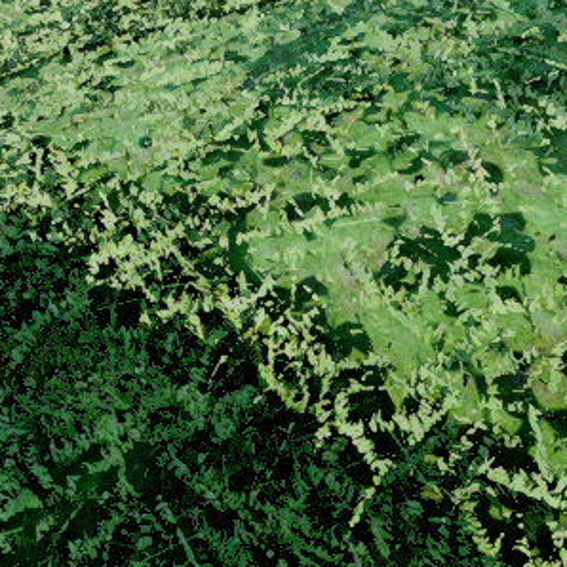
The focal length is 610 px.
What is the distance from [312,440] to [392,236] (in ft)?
8.68

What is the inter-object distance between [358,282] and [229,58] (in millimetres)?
5035

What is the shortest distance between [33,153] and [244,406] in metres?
5.49

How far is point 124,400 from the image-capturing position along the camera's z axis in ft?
20.1

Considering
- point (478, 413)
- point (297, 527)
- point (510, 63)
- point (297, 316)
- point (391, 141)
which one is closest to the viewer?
point (297, 527)

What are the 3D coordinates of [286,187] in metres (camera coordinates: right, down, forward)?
(0.01, -1.26, 7.93)

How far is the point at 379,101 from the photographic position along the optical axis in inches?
340

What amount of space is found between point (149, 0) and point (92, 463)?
379 inches

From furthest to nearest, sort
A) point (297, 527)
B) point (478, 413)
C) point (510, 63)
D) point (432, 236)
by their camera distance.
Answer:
point (510, 63)
point (432, 236)
point (478, 413)
point (297, 527)

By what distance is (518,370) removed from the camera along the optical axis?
244 inches

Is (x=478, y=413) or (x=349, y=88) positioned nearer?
(x=478, y=413)

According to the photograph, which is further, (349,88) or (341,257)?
(349,88)

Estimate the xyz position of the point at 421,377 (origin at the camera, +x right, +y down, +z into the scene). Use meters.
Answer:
(1.16, 0.79, 6.05)

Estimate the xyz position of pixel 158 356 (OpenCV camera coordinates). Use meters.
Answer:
(-1.31, 0.74, 6.36)

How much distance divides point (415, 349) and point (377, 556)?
2.00 m

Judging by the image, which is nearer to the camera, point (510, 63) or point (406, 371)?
point (406, 371)

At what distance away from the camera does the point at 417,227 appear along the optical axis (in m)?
7.28

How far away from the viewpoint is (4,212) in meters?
8.21

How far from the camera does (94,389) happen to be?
20.4ft

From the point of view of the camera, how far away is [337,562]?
5.12 m

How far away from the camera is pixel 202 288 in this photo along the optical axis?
682 cm

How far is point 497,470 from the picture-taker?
5482 millimetres

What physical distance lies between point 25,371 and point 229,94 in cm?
518
